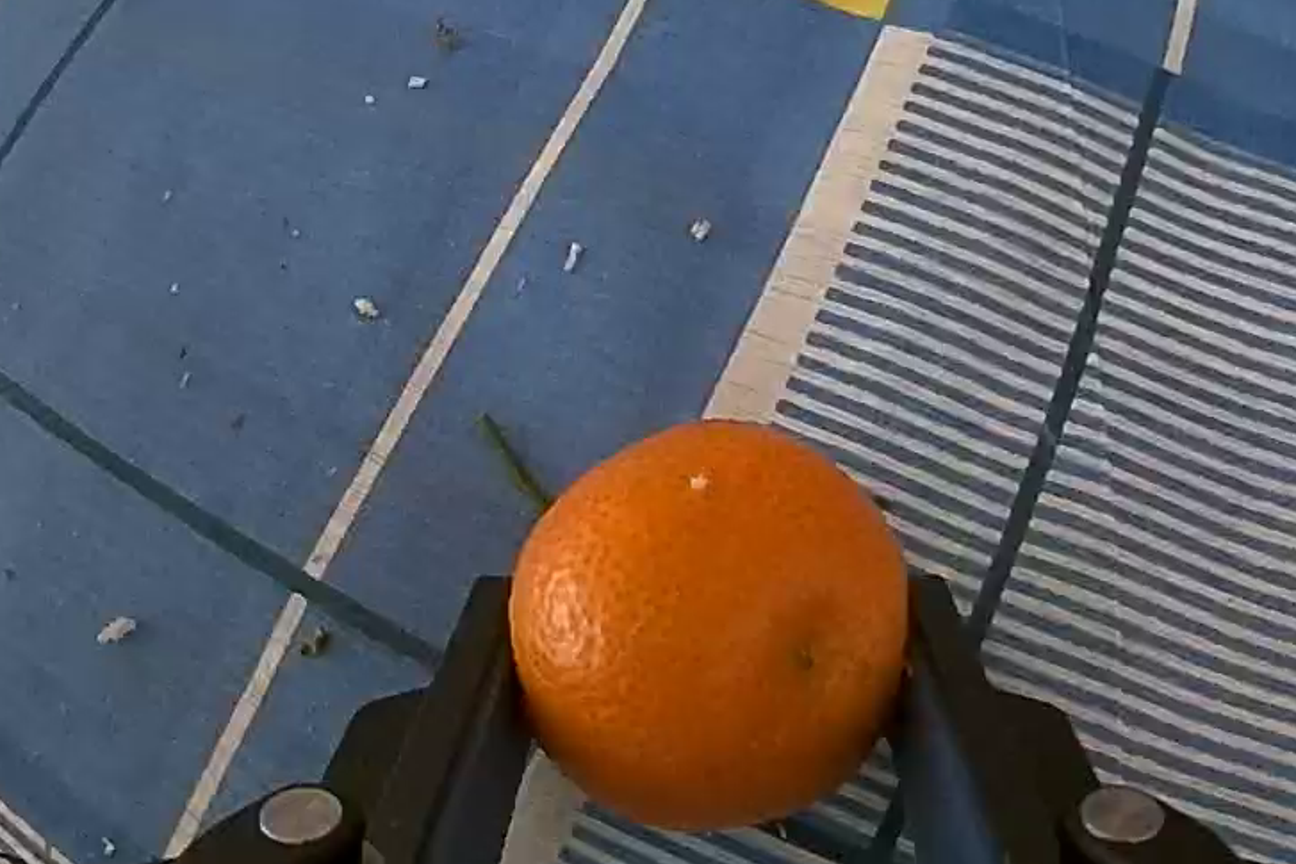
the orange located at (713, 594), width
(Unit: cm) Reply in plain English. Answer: I'd put it at 3.8 centimetres.
